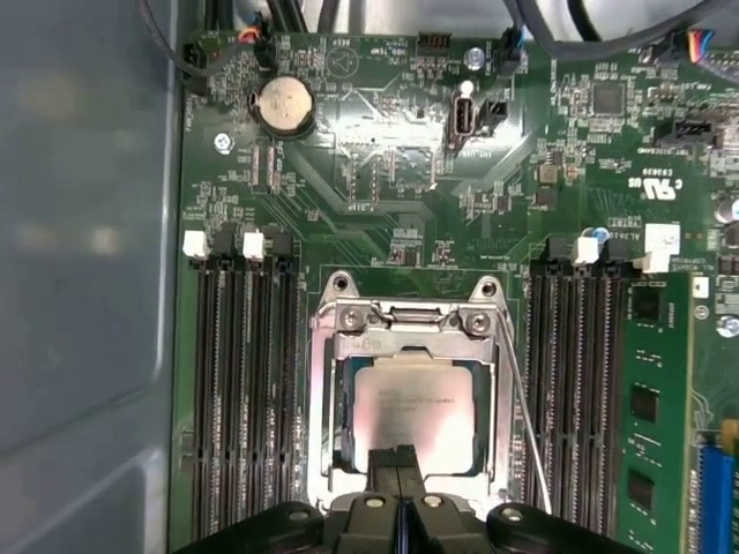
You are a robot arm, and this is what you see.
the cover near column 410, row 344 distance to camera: 7 inches
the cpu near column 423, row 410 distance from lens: 6 inches
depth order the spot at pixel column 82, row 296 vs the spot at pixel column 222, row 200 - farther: the spot at pixel column 222, row 200
